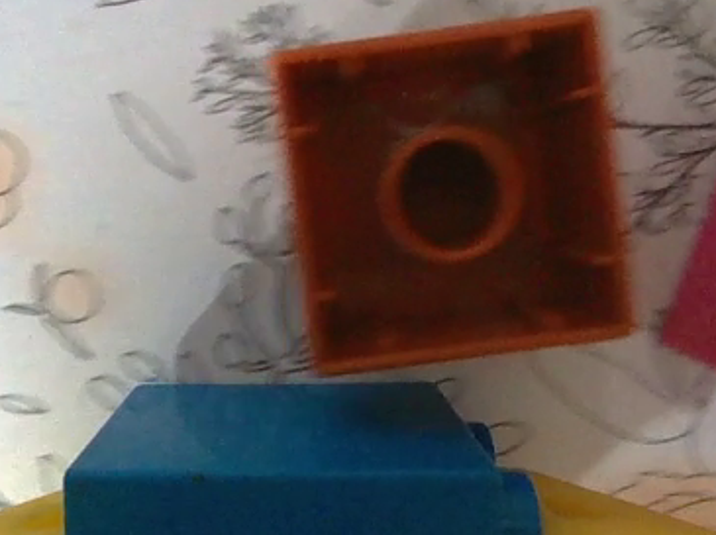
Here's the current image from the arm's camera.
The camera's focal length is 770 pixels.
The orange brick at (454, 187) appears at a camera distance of 8.4 centimeters.
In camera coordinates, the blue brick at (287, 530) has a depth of 6.7 centimeters.
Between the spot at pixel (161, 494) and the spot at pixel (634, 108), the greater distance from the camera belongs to the spot at pixel (634, 108).
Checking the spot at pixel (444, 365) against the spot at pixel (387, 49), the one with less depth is the spot at pixel (387, 49).
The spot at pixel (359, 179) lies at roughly 8.8 centimeters from the camera.
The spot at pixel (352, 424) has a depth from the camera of 8.2 centimeters.
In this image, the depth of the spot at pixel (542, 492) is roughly 8.8 centimeters.
